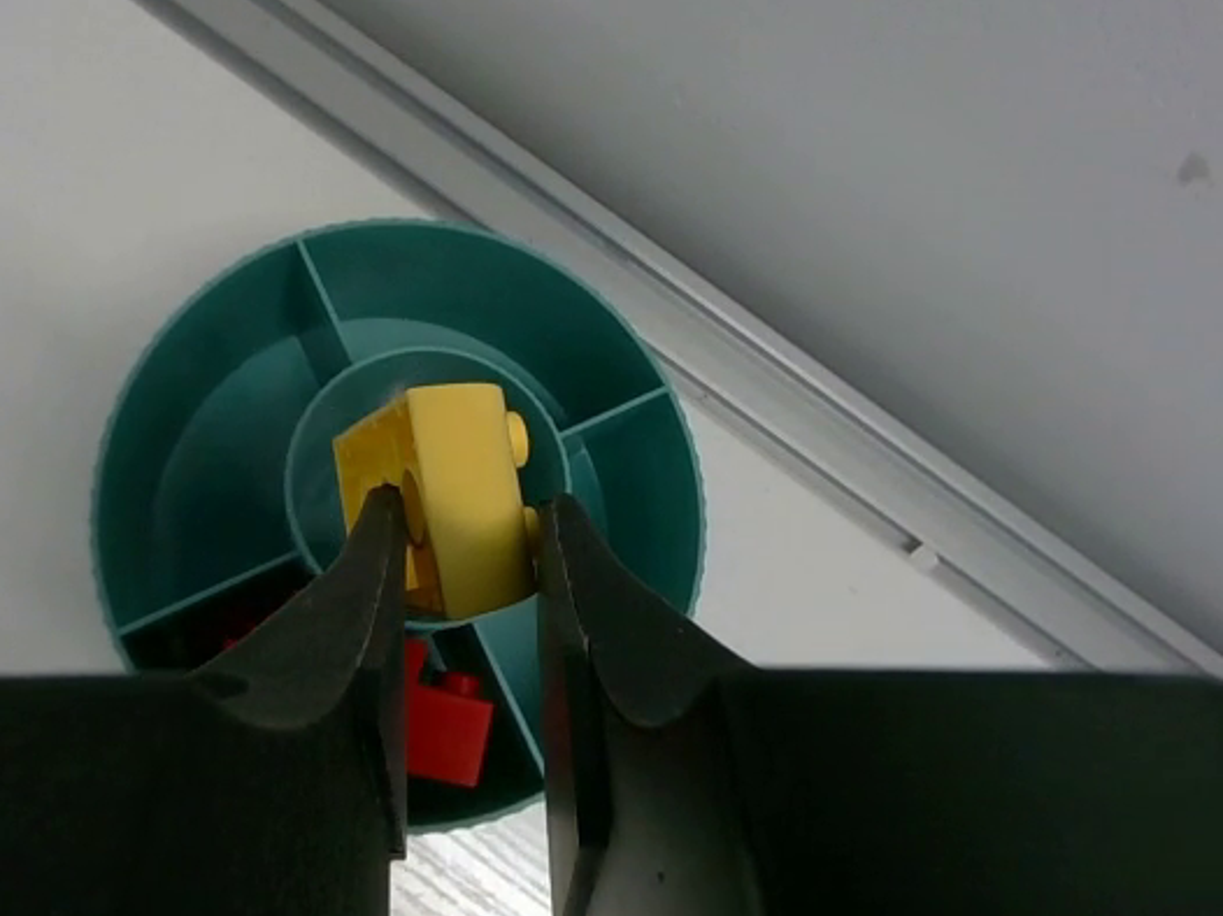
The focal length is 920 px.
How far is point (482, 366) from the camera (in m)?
0.21
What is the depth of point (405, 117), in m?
0.38
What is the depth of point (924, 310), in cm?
33.5
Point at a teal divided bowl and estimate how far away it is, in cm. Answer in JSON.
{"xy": [217, 514], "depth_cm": 28.0}
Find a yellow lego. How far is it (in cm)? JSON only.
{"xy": [445, 440], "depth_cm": 13.5}
